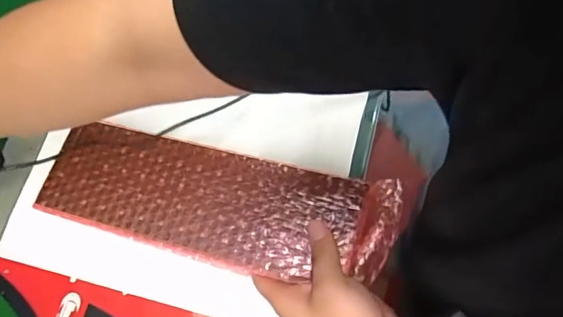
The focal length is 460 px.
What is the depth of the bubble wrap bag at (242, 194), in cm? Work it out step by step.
Edge pixels: (48, 175), (396, 243)
Actual span: about 30.6 cm
Apparent span = sqrt((396 - 48)^2 + (243 - 175)^2) = 355 px
Distance = focal length * actual span / apparent span = 460 * 30.6 / 355 = 39.7 cm
